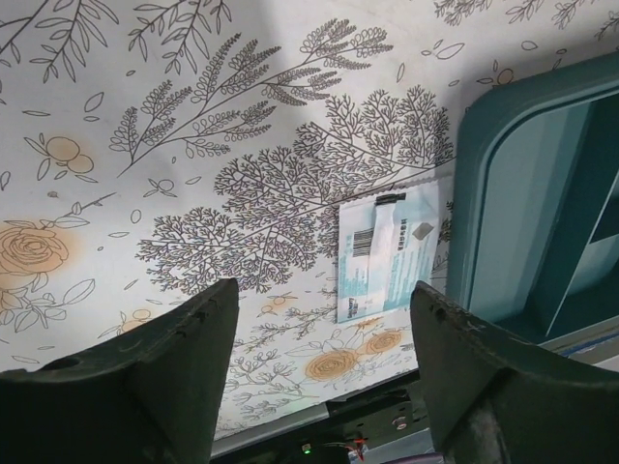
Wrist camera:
point (519, 438) distance from lens - 6.2 centimetres
point (218, 349)/point (348, 125) farther from lens - point (348, 125)
depth of point (618, 245) - 28.8 centimetres
spatial distance point (570, 406) to point (348, 125) - 13.9 centimetres
measured depth of point (570, 406) - 4.9 centimetres
